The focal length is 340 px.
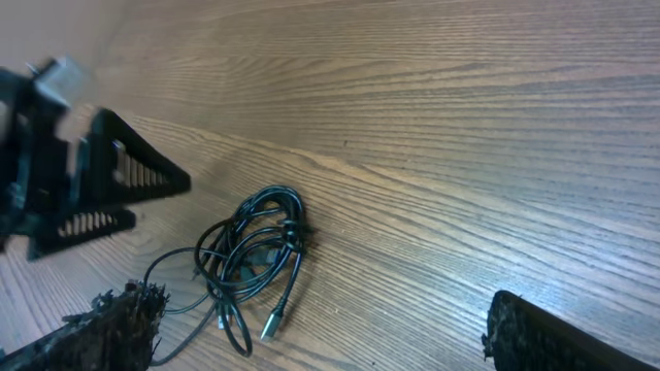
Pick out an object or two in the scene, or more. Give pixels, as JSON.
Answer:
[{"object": "cables", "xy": [253, 246]}]

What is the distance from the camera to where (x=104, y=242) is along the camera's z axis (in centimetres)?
49.7

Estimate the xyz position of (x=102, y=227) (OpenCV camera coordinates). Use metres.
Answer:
(-0.196, 0.038, 0.290)

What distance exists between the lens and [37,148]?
0.199 m

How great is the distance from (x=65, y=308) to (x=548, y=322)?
2.023 ft

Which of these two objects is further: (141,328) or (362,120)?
(362,120)

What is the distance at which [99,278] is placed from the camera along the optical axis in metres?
0.471

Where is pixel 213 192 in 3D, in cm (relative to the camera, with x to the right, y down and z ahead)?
(-14.1, 1.0, 41.6)

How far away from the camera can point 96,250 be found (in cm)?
50.0

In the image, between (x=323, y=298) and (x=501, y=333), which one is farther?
(x=323, y=298)

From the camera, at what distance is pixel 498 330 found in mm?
91

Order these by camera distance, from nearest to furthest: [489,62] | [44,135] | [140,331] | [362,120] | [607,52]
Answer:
[140,331], [44,135], [607,52], [489,62], [362,120]

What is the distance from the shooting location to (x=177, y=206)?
17.38 inches

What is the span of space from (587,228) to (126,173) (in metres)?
0.309

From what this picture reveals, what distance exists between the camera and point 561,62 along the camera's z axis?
0.270 m

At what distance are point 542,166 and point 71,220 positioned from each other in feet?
1.058

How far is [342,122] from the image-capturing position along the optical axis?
357 mm

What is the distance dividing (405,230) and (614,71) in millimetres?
197
